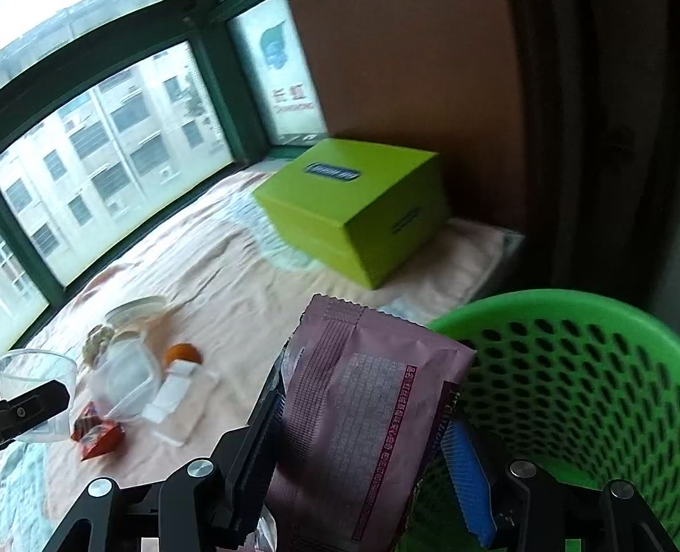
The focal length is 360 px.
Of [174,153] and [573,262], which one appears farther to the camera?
[174,153]

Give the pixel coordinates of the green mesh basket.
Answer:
(618, 399)

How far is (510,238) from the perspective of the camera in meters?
0.36

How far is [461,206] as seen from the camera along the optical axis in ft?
1.33

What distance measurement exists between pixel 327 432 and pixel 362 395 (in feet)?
0.05

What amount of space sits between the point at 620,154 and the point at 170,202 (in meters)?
0.98

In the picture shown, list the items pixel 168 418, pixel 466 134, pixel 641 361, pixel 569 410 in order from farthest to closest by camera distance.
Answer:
pixel 466 134, pixel 168 418, pixel 569 410, pixel 641 361

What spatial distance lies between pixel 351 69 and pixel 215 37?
55.5 cm

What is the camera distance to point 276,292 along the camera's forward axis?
0.41m

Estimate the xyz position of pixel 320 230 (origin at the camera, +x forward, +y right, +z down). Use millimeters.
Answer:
(356, -20, -46)

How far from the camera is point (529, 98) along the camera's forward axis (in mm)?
267

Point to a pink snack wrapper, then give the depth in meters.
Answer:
(359, 445), 0.093 meters

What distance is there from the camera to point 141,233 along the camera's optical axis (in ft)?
2.49

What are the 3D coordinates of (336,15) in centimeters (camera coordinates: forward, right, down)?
(34.3, -1.0, -31.6)

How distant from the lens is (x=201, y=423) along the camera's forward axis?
0.959 feet

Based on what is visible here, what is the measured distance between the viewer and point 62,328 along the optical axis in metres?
0.56

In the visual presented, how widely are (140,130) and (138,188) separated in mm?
146

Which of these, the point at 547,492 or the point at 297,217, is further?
the point at 297,217

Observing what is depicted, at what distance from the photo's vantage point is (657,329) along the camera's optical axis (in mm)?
171
